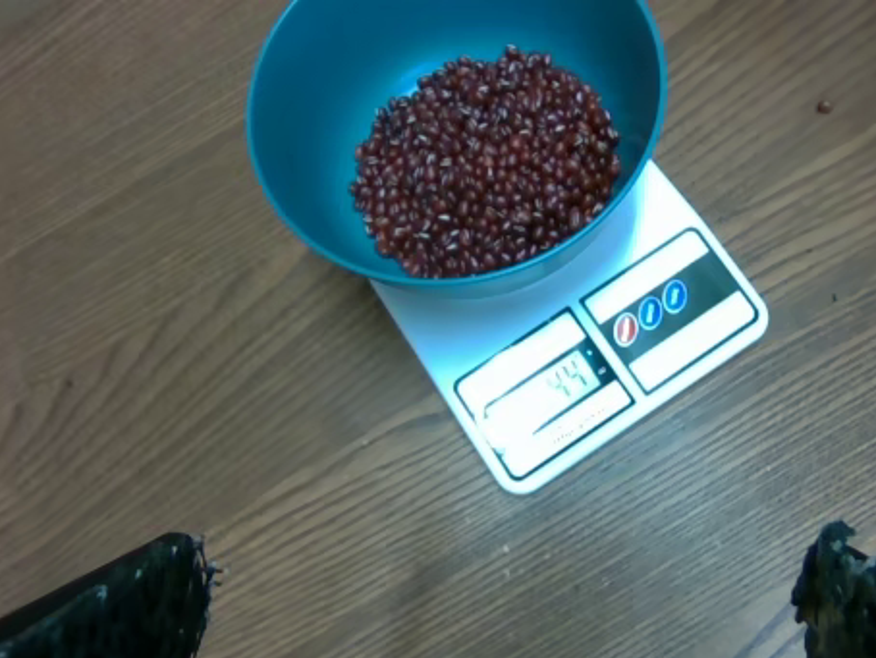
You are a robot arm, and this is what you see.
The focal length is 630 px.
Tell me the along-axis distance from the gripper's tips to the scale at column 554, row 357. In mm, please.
Roughly 196 millimeters.
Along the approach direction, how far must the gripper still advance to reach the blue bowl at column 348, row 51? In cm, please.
About 25.4 centimeters, forward only.
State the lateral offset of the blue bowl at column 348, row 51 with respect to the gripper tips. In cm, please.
Should be 7.7 centimeters to the left.
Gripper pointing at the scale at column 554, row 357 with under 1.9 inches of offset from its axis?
No.
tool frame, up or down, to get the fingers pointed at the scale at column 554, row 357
Move down.
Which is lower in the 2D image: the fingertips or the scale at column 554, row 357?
The fingertips are lower in the 2D image.
